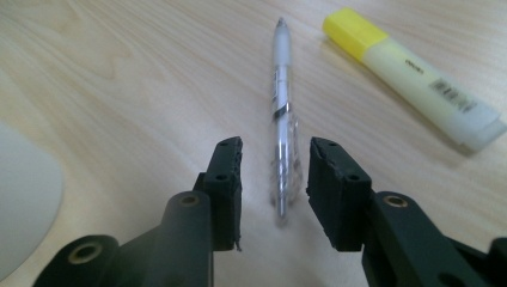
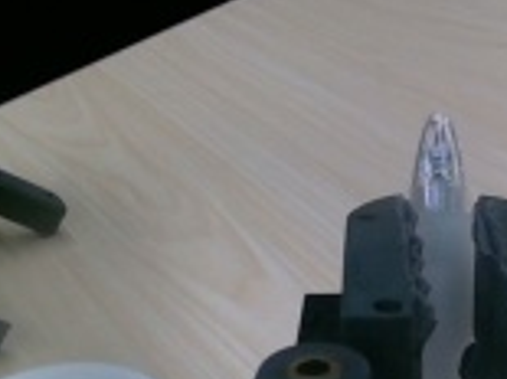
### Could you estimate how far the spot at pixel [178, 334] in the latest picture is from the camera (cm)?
Estimated at 32.4 cm.

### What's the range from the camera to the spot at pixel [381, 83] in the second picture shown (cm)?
Maybe 45.0 cm.

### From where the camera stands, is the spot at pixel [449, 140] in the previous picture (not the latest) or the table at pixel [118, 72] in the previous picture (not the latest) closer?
The spot at pixel [449, 140] in the previous picture (not the latest) is in front.

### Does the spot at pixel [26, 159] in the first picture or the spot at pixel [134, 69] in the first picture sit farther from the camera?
The spot at pixel [134, 69] in the first picture is further.

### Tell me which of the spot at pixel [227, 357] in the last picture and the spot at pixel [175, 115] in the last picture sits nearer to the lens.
The spot at pixel [227, 357] in the last picture sits closer.

